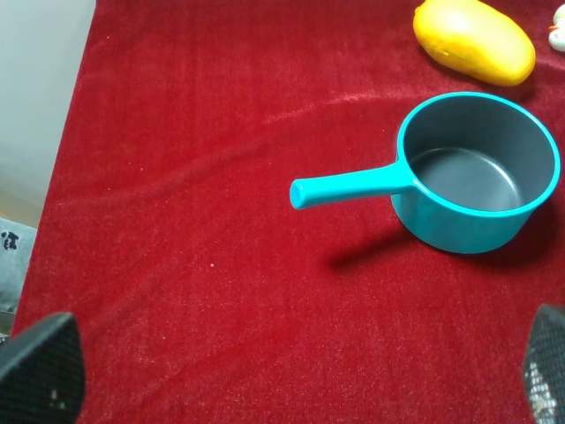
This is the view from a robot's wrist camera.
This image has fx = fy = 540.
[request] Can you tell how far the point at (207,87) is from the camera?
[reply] approximately 19.7 inches
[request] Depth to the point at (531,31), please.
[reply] approximately 21.4 inches
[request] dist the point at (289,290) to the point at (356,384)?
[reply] approximately 3.2 inches
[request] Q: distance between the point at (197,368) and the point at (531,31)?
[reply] approximately 18.0 inches
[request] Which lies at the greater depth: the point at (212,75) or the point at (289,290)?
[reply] the point at (212,75)
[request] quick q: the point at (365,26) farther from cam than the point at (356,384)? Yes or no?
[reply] yes
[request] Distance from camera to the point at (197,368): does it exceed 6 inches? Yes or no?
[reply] yes
